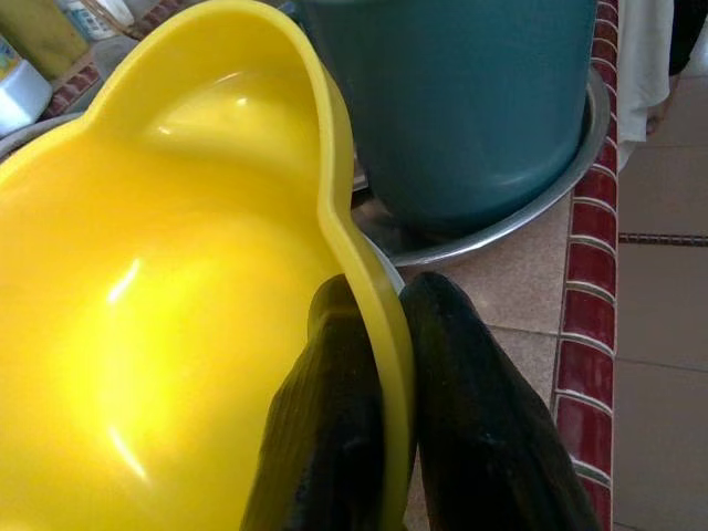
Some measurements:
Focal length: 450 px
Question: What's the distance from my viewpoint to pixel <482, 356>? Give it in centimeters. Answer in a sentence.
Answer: Pixel <482, 356> appears at a camera distance of 6.4cm.

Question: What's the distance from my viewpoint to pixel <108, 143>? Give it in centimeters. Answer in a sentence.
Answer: Pixel <108, 143> appears at a camera distance of 10.1cm.

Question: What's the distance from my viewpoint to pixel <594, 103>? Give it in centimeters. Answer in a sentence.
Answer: Pixel <594, 103> appears at a camera distance of 16.3cm.

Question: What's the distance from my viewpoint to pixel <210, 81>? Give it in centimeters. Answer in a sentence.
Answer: Pixel <210, 81> appears at a camera distance of 9.8cm.

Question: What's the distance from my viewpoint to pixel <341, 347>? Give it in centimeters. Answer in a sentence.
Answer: Pixel <341, 347> appears at a camera distance of 6.5cm.

